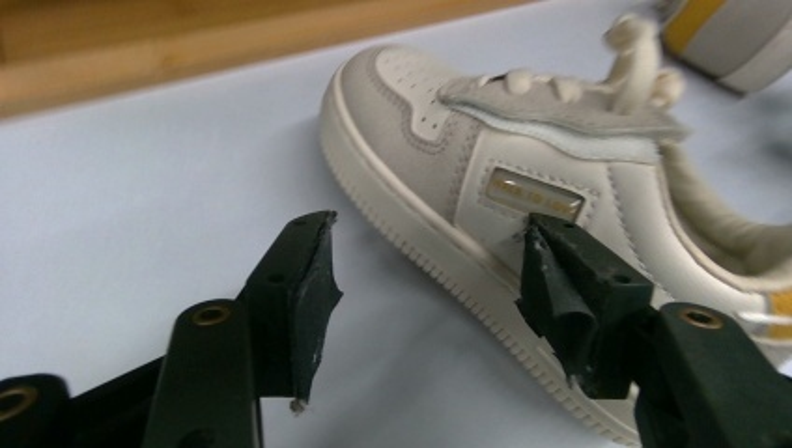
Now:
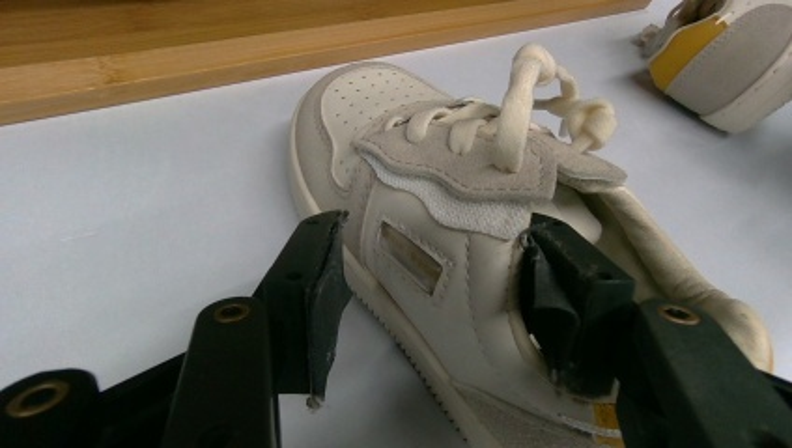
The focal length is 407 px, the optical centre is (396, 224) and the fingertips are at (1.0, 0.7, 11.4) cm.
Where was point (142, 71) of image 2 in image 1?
[190, 53]
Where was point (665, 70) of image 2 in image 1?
[681, 33]
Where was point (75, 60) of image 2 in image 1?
[132, 45]
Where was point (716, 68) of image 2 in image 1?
[731, 28]
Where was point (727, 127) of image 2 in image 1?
[744, 87]
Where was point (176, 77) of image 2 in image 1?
[219, 58]
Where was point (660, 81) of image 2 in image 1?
[675, 45]
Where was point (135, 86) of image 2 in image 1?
[184, 68]
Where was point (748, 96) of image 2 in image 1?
[764, 54]
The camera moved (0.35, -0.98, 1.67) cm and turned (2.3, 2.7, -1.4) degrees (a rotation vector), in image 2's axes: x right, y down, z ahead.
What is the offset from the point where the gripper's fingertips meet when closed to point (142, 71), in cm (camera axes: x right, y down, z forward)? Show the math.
Same point in image 1: (190, 53)
Lens distortion: small
With the camera's turn undone = (190, 53) rotated by (-2.3, -2.7, 1.4) degrees = (173, 63)
Shift in x = 173 - 142 = 31 px
Pixels from centre = 173 - 396 = -223 px
Depth = (focal length × move right - pixels from centre × move ahead) / shift = (407 × 0.35 - (-223) × 1.67) / 31 = (142.45 - (-372.41)) / 31 = 514.86 / 31 = 16.6 cm
Right of the camera ≈ -10.5 cm
Down from the camera ≈ -6.3 cm
From the fingertips = (right, down, depth) - fingertips = (-10.5, -6.3, 16.6) - (1.0, 0.7, 11.4) = (-11.5, -7.0, 5.2) cm
Between the fingers? no
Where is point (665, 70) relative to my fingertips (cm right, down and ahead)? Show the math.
Same point in image 1: (681, 33)
Lens distortion: small
With the camera's turn undone = (681, 33) rotated by (-2.3, -2.7, 1.4) degrees = (653, 64)
Shift in x = 653 - 665 = -12 px
Pixels from centre = 653 - 396 = 257 px
Depth = (focal length × move right - pixels from centre × move ahead) / shift = (407 × 0.35 - 257 × 1.67) / (-12) = (142.45 - 429.19) / (-12) = -286.74 / (-12) = 23.9 cm
Right of the camera ≈ 16.0 cm
Down from the camera ≈ -9.2 cm
From the fingertips = (right, down, depth) - fingertips = (16.0, -9.2, 23.9) - (1.0, 0.7, 11.4) = (15.0, -9.9, 12.5) cm
Between the fingers? no
